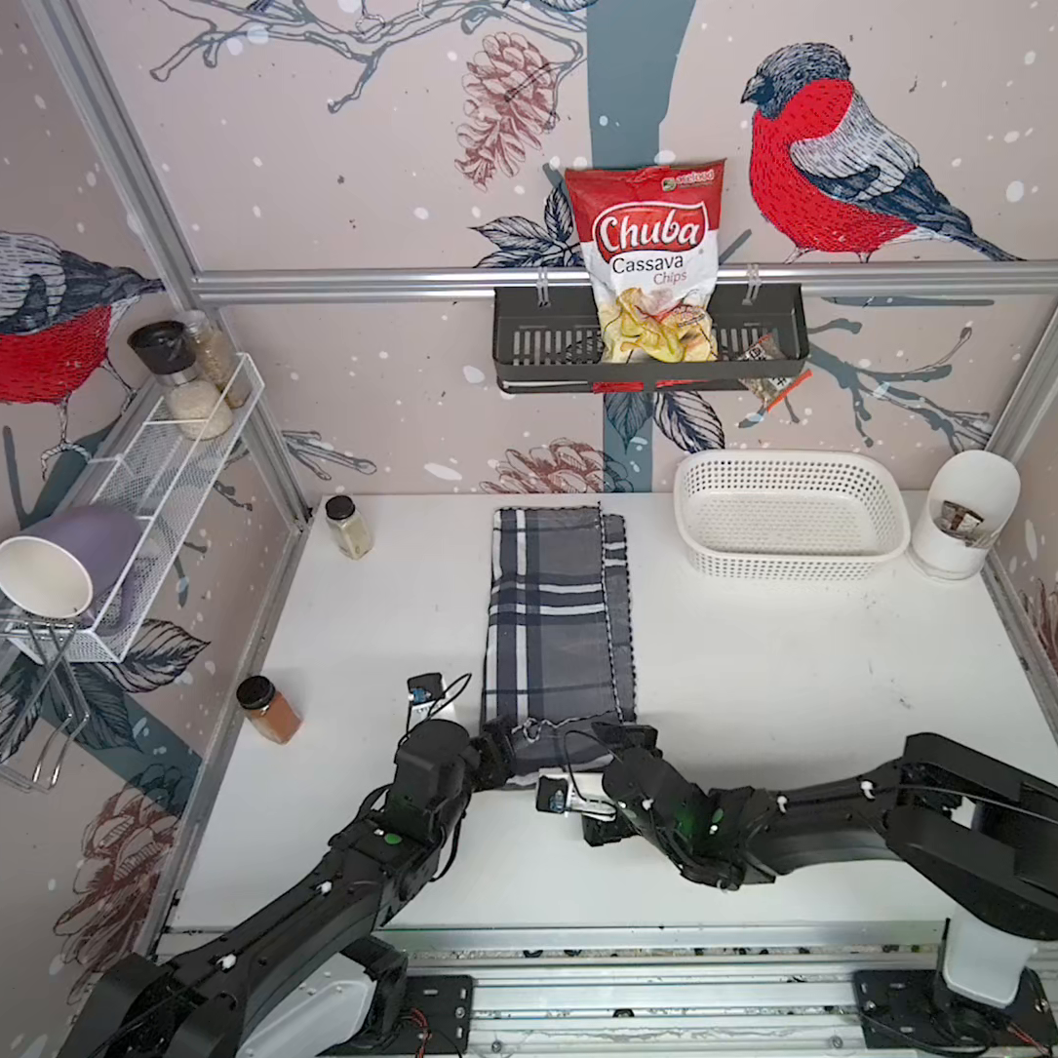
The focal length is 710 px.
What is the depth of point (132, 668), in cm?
86.6
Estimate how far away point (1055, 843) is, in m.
0.471
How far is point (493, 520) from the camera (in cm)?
120.4
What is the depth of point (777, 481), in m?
1.229
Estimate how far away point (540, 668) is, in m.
1.021
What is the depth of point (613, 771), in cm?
69.7
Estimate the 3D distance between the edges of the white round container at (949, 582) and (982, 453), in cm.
20.4
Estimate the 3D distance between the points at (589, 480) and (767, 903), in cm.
72.2
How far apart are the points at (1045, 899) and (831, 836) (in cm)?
14.3
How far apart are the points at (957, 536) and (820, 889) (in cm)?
54.6
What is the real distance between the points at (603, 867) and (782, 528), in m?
0.620
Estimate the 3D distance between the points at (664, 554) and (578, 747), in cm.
37.2
